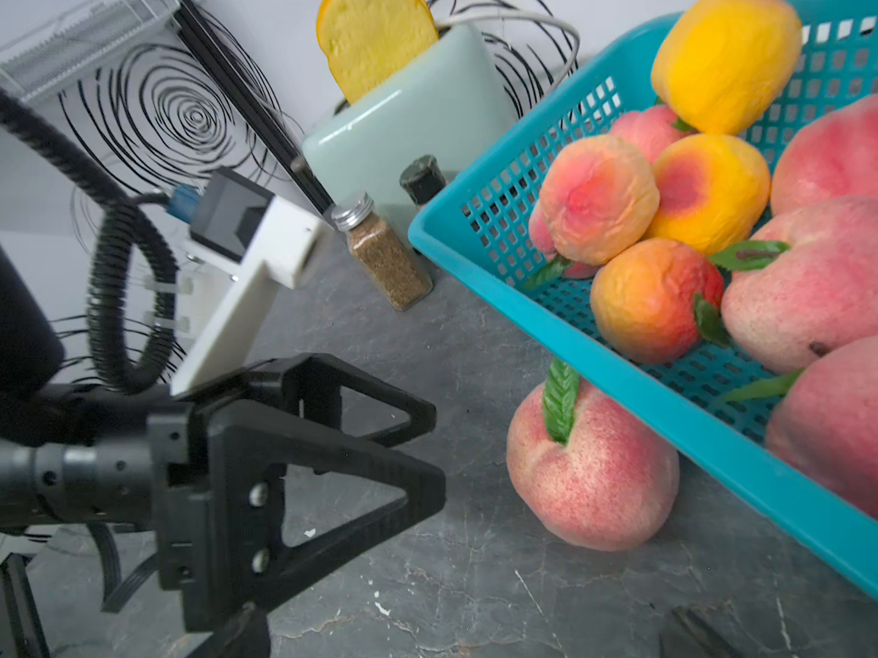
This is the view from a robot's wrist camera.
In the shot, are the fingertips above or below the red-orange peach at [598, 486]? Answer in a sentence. The fingertips appear below the red-orange peach at [598, 486] in the shot.
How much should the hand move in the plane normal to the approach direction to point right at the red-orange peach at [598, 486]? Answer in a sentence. To line the gripper up with the red-orange peach at [598, 486] in its own frame, it should move 2.1 inches right and 1.3 inches down.
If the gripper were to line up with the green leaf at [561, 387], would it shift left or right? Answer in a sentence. The lateral correction needed for the green leaf at [561, 387] is to the right.
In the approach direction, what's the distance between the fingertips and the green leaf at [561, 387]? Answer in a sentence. Along the tool axis, the green leaf at [561, 387] sits beyond the tool tip by 4.1 inches.
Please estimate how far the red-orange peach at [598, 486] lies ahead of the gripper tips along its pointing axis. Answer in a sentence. The remaining forward travel before the fingers are even with the red-orange peach at [598, 486] is 2.5 inches.
